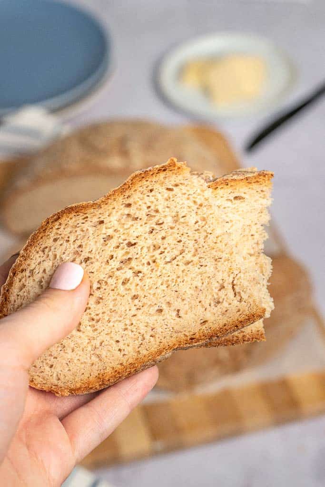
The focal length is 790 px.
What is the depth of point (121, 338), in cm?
48.5
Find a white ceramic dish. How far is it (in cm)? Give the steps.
Position in the image: (220, 49)
Edges: (157, 79), (292, 69)
Size in the image = √((292 - 157)² + (79 - 69)²) = 135 px
Physical size ≈ 14.1 cm
Distance from the camera = focal length × physical size / size in the image = 790 × 14.1 / 135 = 82.5 cm
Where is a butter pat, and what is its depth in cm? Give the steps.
Position in the image: (227, 78)
Edges: (181, 78), (265, 78)
Size in the image = 265 - 181 = 84 px
Physical size ≈ 8.4 cm
Distance from the camera = focal length × physical size / size in the image = 790 × 8.4 / 84 = 79.0 cm
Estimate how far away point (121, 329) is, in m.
0.48
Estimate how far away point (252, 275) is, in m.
0.48
